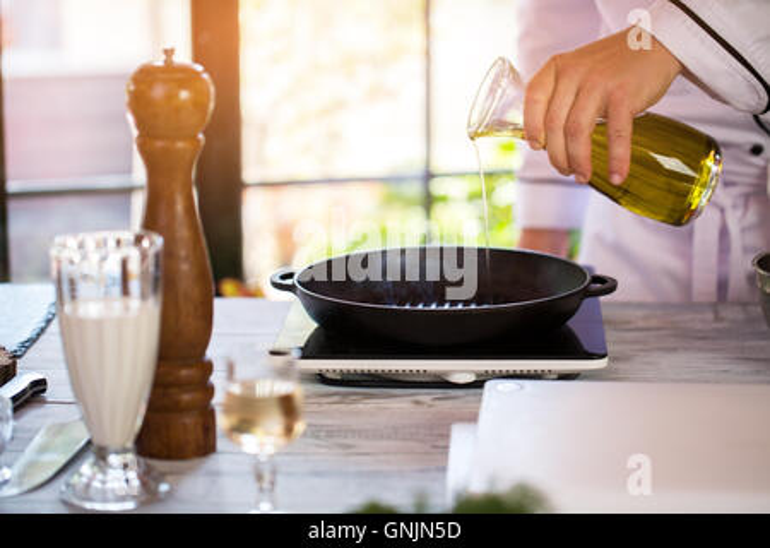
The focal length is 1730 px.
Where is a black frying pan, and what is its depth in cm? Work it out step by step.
Location: (425, 295)
Edges: (278, 288), (616, 285)
Size in the image = √((616 − 278)² + (288 − 285)²) = 338 px
True size ≈ 32.7 cm
Distance from the camera = focal length × true size / size in the image = 1730 × 32.7 / 338 = 167.4 cm
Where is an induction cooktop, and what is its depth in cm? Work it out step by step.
Location: (447, 360)
Edges: (272, 350), (604, 350)
Size in the image = 604 − 272 = 332 px
True size ≈ 29.5 cm
Distance from the camera = focal length × true size / size in the image = 1730 × 29.5 / 332 = 153.7 cm
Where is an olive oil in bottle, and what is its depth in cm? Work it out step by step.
Location: (654, 153)
Edges: (476, 96), (712, 189)
Size in the image = √((712 − 476)² + (189 − 96)²) = 254 px
True size ≈ 23.7 cm
Distance from the camera = focal length × true size / size in the image = 1730 × 23.7 / 254 = 161.4 cm
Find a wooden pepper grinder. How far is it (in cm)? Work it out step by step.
Location: (185, 256)
Edges: (168, 50), (185, 458)
Size in the image = √((185 − 168)² + (458 − 50)²) = 408 px
True size ≈ 31.9 cm
Distance from the camera = focal length × true size / size in the image = 1730 × 31.9 / 408 = 135.3 cm
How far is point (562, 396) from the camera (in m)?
1.430
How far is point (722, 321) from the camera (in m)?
1.786
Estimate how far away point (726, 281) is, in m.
2.019
